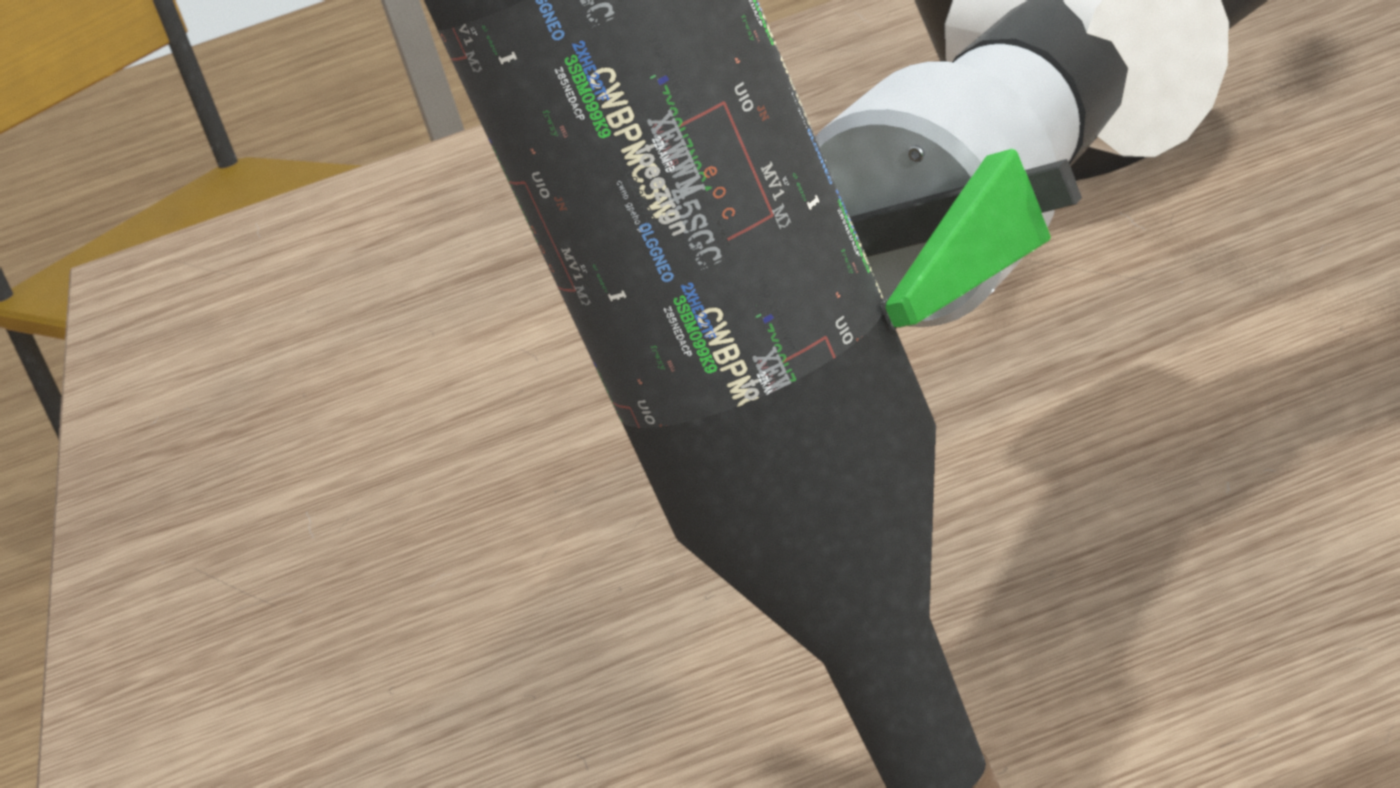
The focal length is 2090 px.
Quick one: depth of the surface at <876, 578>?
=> 21.2 inches
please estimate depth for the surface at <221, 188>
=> 109.8 inches
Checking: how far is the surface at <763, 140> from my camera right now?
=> 19.8 inches
